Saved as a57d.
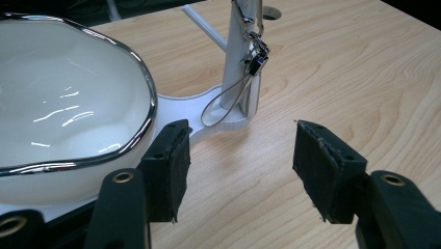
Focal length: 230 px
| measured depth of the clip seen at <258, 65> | 17.4 centimeters. |
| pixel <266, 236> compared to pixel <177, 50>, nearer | Pixel <266, 236>. |
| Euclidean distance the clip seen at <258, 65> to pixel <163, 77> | 15.4 centimeters. |
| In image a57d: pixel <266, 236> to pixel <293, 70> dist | 22.1 centimeters. |
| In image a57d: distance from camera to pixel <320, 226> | 19.4 centimeters. |
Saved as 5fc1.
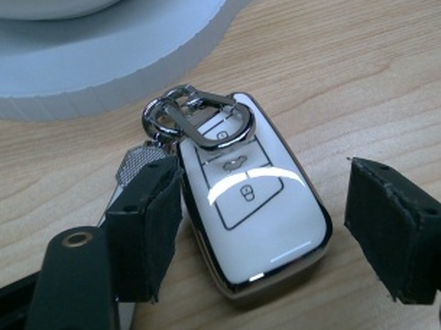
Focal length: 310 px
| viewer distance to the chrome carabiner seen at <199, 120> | 11.1 centimeters. |
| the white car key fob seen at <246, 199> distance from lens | 9.8 centimeters. |
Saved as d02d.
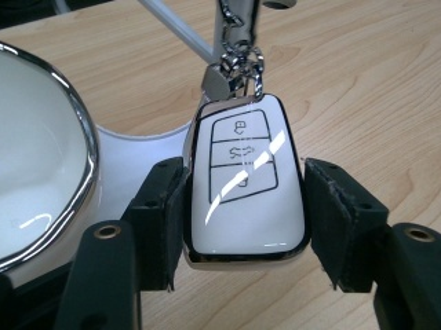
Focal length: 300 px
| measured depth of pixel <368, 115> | 26.0 centimeters. |
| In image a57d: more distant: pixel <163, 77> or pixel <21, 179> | Pixel <163, 77>. |
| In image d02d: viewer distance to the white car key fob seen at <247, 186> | 9.7 centimeters. |
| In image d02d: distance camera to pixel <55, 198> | 18.0 centimeters. |
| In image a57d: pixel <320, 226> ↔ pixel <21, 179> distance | 21.4 centimeters. |
